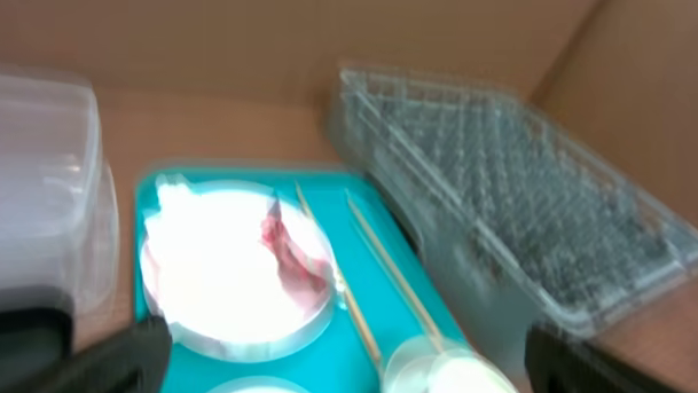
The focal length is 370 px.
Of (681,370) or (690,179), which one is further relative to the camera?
(690,179)

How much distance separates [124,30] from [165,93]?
99 millimetres

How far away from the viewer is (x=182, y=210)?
34.7cm

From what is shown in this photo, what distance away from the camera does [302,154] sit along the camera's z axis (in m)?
0.582

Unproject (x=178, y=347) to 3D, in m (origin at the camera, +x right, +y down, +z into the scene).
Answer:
(-0.139, 0.123, 0.300)

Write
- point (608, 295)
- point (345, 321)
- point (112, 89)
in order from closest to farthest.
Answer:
1. point (345, 321)
2. point (608, 295)
3. point (112, 89)

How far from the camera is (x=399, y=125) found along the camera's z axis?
2.358 feet

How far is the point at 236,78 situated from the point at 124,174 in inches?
10.56

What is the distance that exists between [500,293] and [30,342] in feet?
1.339

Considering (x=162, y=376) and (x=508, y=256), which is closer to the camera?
(x=162, y=376)

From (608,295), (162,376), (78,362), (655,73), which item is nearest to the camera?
(78,362)

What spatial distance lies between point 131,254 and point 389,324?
263 mm

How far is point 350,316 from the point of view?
1.245 ft

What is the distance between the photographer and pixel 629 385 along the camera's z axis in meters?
0.062

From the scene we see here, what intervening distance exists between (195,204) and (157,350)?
0.977 feet

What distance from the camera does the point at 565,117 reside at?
37.40 inches

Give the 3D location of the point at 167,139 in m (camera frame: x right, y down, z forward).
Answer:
(-0.242, -0.076, 0.497)

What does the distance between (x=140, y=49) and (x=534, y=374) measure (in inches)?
24.18

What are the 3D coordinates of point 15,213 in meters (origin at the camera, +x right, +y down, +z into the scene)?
(-0.304, 0.016, 0.337)

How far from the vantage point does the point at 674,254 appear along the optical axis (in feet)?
2.052

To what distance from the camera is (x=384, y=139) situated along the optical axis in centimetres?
53.3

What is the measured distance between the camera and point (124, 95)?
1.753 ft

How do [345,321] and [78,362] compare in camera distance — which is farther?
[345,321]
